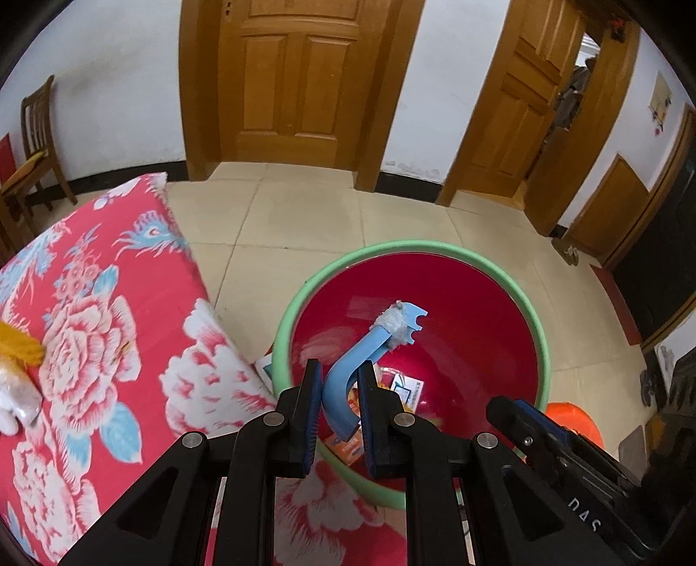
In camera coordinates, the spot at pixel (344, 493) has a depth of 11.4 centimeters.
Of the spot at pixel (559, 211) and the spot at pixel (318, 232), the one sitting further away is the spot at pixel (559, 211).
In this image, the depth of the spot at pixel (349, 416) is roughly 10.3 centimeters.
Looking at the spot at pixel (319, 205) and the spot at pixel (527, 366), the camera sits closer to the spot at pixel (527, 366).
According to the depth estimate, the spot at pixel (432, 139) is 105.3 centimeters from the camera.
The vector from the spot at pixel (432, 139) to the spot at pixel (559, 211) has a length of 110.2 centimeters.
